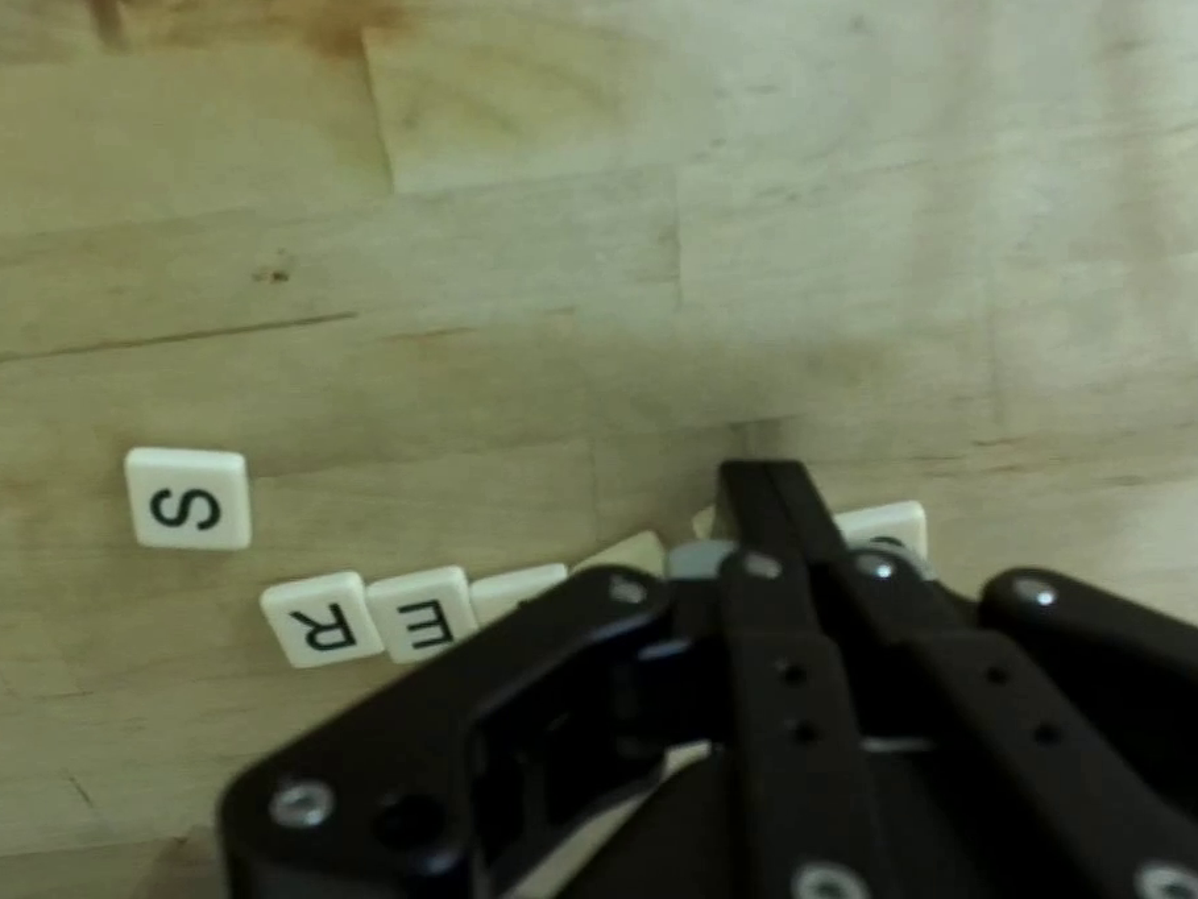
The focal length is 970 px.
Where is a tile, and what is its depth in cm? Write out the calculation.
Location: (190, 508)
Edge pixels: (129, 498), (248, 498)
Span in the image = 248 - 129 = 119 px
Physical span ≈ 2.0 cm
Distance = focal length · physical span / span in the image = 970 · 2.0 / 119 = 16.3 cm
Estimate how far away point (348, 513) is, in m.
0.173
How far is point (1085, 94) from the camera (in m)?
0.140
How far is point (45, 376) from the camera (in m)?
0.154
